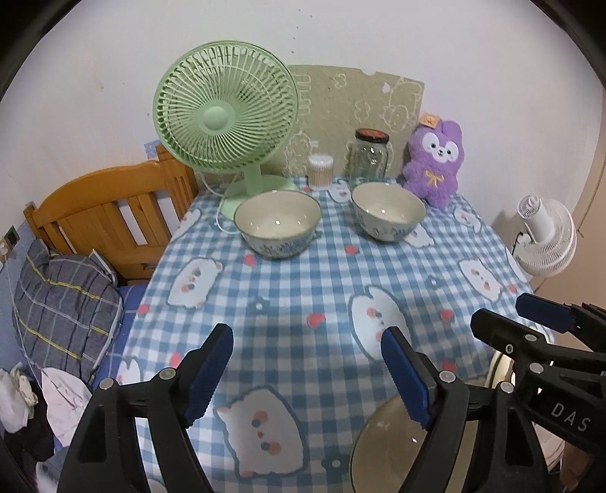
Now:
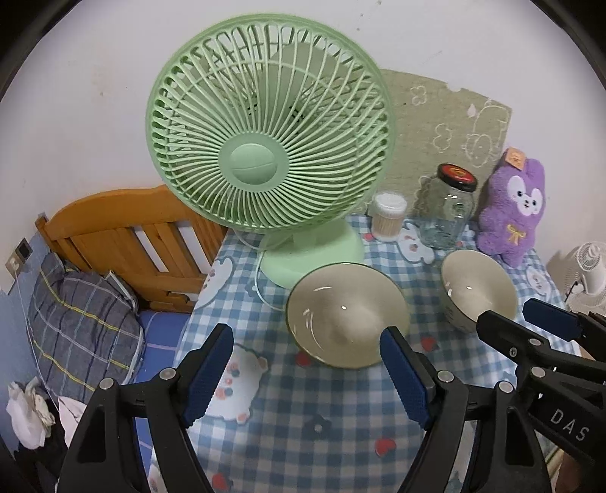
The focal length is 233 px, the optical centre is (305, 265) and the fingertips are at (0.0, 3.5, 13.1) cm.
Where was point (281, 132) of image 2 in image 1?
[231, 101]
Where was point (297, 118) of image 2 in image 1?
[241, 95]
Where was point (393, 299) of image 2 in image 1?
[317, 214]
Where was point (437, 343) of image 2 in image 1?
[359, 249]
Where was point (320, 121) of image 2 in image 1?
[254, 96]
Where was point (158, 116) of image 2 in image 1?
[164, 95]
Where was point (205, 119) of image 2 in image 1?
[191, 95]
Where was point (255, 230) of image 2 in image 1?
[215, 166]
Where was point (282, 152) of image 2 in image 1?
[232, 111]
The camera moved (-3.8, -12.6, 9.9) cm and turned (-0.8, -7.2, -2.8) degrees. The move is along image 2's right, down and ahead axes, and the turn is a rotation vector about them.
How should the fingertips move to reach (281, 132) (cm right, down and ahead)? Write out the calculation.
Same point in image 1: (231, 101)
Lens distortion: too large to triangulate
Estimated depth ≈ 13.3 cm
Right of the camera ≈ -1.6 cm
Down from the camera ≈ -8.6 cm
Offset = (right, down, depth) - fingertips = (-1.6, -8.6, 13.3) - (0.0, 3.5, 13.1) = (-1.6, -12.1, 0.2) cm
Is that point where the fingertips would close? no
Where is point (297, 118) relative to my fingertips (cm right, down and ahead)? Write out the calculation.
Same point in image 1: (241, 95)
Lens distortion: too large to triangulate
Estimated depth ≈ 12.4 cm
Right of the camera ≈ -0.5 cm
Down from the camera ≈ -9.1 cm
Offset = (right, down, depth) - fingertips = (-0.5, -9.1, 12.4) - (0.0, 3.5, 13.1) = (-0.5, -12.6, -0.7) cm
Is that point where the fingertips would close? no
